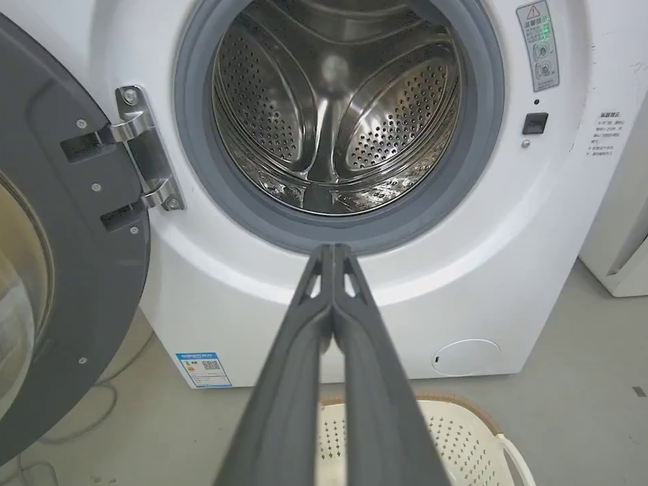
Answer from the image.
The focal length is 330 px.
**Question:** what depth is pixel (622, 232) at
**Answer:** 0.664m

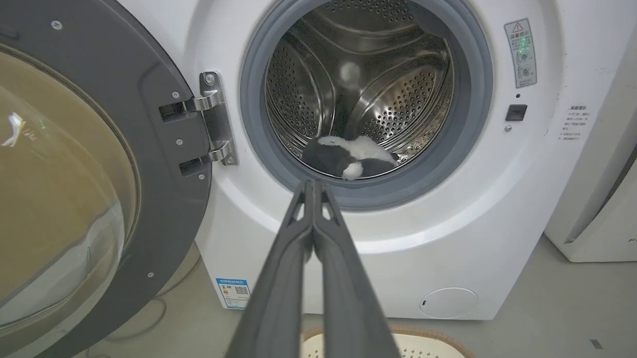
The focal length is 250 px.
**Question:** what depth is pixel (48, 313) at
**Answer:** 0.216m

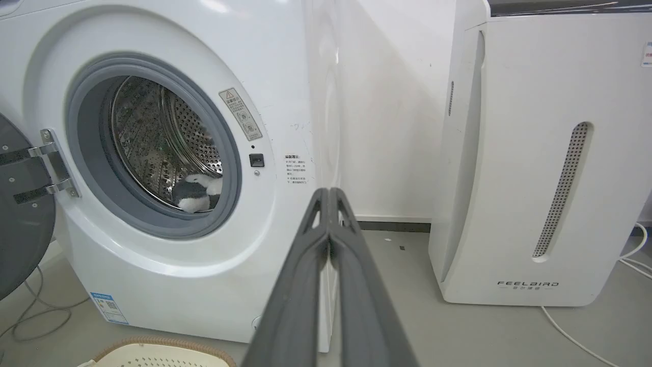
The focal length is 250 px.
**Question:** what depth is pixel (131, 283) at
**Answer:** 0.562m

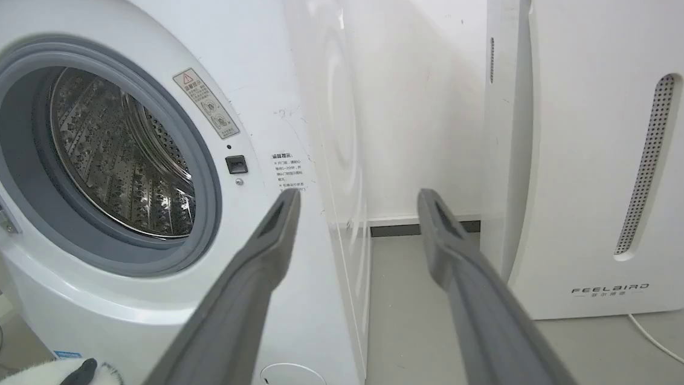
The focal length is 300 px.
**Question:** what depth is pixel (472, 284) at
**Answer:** 0.073m

